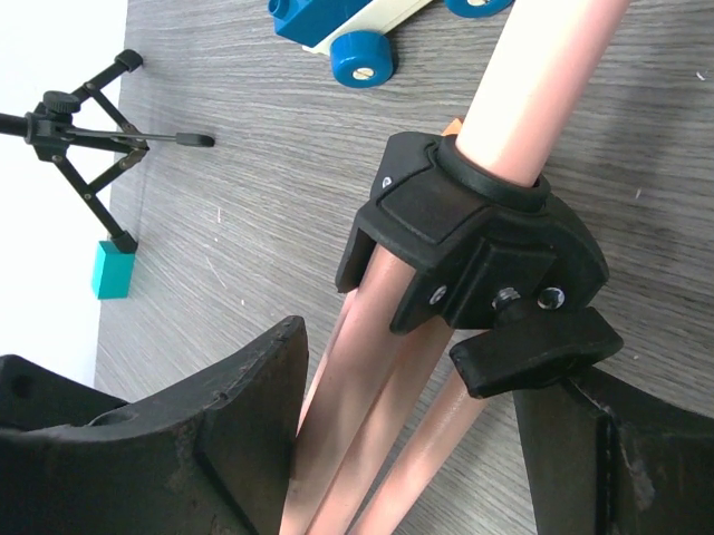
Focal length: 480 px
Question: In this wrist-cam shot, is the blue brick near (114, 264) on the left or the right side of the fingers?
Answer: Hmm, left.

Question: How much more must the gripper move forward for its fingers to be level with the blue brick near (114, 264), in m?
Answer: 0.21 m forward.

